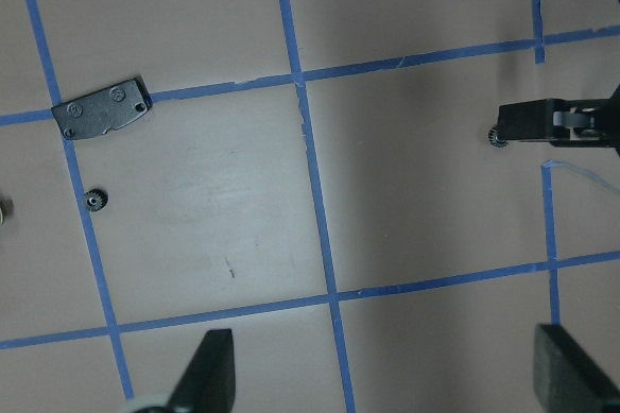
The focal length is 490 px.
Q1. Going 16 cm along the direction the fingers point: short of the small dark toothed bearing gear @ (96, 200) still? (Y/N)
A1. Y

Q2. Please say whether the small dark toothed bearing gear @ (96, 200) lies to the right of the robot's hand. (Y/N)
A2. N

